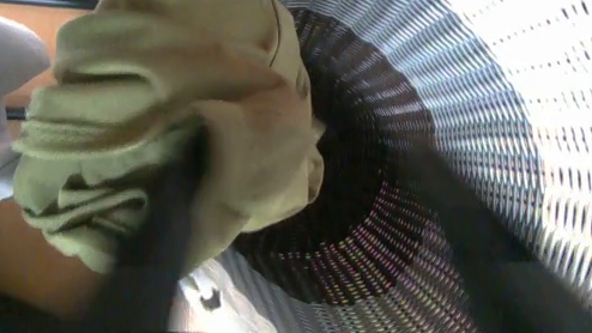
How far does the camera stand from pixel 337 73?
1.821 ft

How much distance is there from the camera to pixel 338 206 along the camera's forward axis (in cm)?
62.1

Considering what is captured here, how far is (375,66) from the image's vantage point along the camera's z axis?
53.2 centimetres

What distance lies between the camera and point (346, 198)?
619 mm

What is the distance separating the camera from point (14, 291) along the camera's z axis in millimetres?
556

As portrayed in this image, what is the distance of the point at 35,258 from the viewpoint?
56.2cm

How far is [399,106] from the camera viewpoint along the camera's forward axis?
0.54 metres

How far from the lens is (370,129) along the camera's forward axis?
59.1 cm
